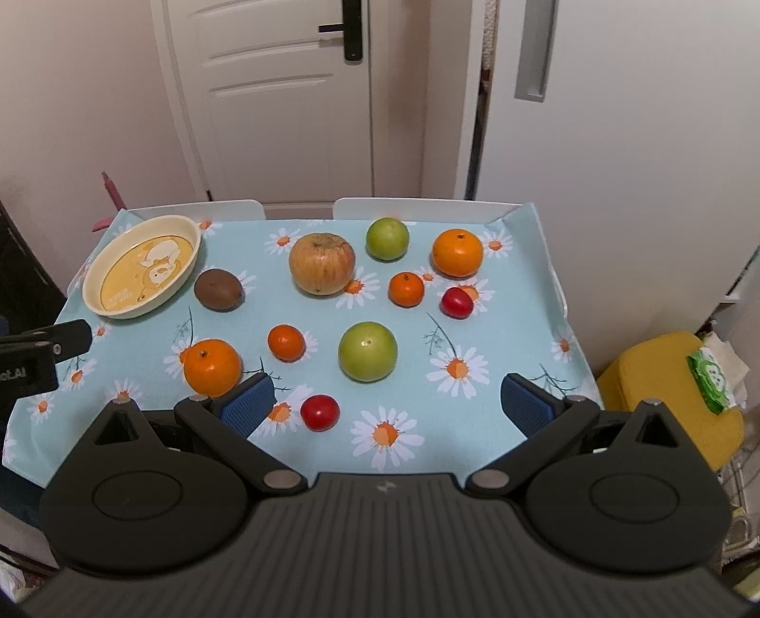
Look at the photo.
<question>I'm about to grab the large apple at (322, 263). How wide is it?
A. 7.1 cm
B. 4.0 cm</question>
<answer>A.</answer>
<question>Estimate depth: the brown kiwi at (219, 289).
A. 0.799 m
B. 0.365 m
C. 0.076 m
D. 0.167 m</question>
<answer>B.</answer>
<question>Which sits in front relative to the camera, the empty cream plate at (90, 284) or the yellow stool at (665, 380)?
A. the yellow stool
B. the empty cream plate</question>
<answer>B.</answer>
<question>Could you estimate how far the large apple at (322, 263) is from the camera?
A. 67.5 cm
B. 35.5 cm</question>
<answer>B.</answer>
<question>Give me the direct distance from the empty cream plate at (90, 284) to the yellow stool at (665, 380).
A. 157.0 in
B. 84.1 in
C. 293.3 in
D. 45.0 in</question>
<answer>D.</answer>
